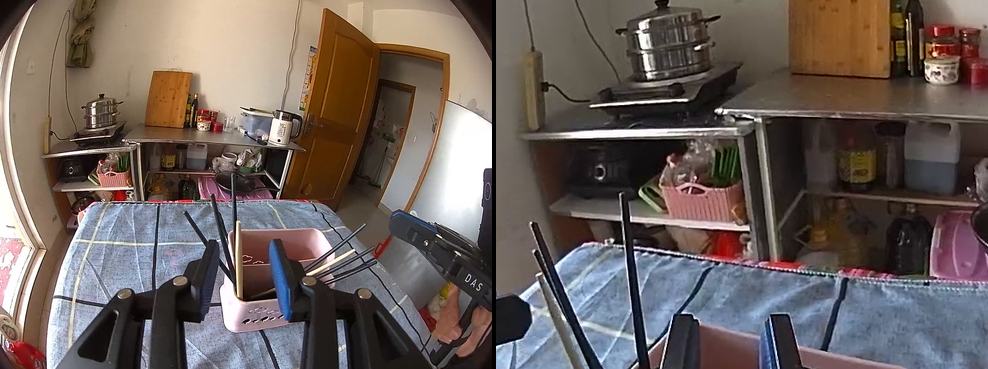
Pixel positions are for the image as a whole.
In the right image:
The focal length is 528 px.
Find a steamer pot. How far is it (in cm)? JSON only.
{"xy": [670, 46], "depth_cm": 138.3}
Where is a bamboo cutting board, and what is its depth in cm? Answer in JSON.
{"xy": [838, 4], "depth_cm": 140.8}
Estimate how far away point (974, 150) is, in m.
1.415
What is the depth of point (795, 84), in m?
1.410
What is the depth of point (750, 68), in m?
1.654
